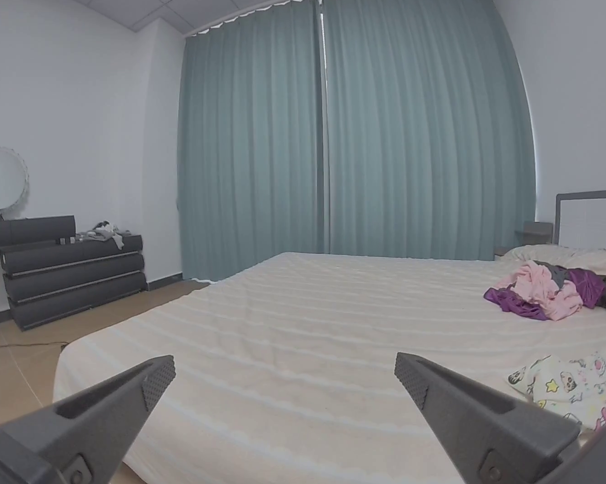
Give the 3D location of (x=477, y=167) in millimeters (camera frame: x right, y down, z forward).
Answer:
(1353, -574, 1554)

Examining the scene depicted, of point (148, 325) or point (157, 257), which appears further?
point (157, 257)

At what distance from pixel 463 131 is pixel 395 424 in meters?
2.029

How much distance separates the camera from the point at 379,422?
263 mm

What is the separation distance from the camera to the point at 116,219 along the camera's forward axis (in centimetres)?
190.9

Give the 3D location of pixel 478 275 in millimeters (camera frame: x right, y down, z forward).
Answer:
(838, 157, 977)

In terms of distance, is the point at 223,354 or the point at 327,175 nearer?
the point at 223,354

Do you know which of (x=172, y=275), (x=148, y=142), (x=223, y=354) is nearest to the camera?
(x=223, y=354)

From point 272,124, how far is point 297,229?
968 mm

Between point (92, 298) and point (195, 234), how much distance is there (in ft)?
3.847

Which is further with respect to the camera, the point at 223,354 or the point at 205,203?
the point at 205,203

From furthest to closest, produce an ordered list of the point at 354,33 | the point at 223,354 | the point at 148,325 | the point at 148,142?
1. the point at 148,142
2. the point at 354,33
3. the point at 148,325
4. the point at 223,354

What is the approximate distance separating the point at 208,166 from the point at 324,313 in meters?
2.049

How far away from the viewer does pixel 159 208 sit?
2080 mm

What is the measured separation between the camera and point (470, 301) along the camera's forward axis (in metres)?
0.679

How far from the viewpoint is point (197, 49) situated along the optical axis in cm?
204.0

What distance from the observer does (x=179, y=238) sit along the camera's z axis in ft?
7.645

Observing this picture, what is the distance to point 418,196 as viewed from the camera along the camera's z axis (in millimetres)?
1708

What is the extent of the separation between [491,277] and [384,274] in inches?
20.59

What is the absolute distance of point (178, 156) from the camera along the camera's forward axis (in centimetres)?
223.9

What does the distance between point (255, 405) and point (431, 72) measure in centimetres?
231.1

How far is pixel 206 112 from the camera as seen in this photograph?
6.869ft

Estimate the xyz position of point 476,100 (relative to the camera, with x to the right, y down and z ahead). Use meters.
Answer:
(1.399, -1.116, 1.466)
